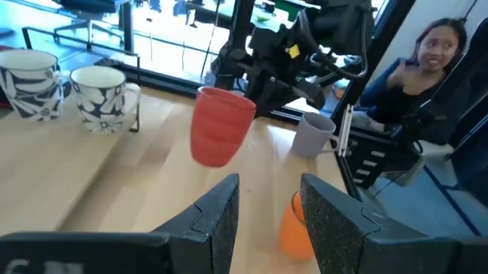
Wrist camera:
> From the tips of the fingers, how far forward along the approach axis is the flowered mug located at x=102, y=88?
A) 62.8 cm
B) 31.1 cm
B)
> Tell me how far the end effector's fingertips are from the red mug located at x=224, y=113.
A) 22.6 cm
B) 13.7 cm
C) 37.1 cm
A)
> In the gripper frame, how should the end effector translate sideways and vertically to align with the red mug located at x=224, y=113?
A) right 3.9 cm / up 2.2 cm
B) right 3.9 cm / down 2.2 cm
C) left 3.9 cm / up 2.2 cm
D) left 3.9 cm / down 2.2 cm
D)
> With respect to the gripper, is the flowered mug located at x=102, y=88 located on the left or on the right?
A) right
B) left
B)
